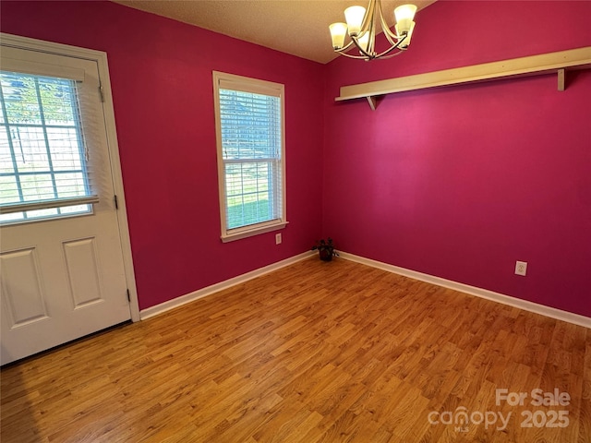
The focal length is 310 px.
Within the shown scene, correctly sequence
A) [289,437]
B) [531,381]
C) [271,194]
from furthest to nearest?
[271,194] → [531,381] → [289,437]

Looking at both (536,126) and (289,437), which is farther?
(536,126)

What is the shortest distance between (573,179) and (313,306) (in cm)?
229

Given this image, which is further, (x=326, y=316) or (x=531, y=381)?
(x=326, y=316)

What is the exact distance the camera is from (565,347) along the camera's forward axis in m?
2.20

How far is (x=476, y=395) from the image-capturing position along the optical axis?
5.90ft

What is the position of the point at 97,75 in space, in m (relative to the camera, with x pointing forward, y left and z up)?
(2.10, 1.34, 0.99)

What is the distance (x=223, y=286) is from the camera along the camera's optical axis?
3156mm

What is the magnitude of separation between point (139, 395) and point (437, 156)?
3059 mm

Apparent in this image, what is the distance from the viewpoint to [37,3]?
1.84 metres

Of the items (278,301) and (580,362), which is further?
(278,301)

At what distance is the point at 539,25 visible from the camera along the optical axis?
235 cm

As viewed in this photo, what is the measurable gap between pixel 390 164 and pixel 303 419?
2582 millimetres

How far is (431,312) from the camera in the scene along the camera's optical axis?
270 centimetres

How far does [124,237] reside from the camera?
240cm

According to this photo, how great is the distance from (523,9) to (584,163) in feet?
4.15

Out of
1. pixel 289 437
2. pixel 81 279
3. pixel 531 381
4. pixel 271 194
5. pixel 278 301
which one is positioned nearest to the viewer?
pixel 289 437

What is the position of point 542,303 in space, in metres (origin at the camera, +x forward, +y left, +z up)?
(2.65, -2.10, -0.70)

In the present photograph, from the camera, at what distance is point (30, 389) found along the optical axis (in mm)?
1861

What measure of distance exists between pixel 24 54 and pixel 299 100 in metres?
2.38

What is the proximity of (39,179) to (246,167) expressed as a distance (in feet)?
5.42

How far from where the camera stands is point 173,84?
2.49 m

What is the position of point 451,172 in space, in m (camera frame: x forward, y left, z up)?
(2.96, -1.48, 0.47)
